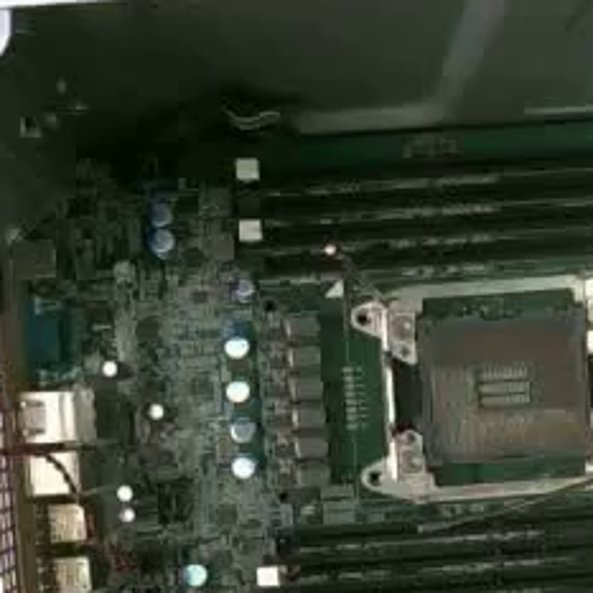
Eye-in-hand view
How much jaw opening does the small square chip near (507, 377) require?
5.8 cm

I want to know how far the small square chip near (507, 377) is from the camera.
35.0 cm

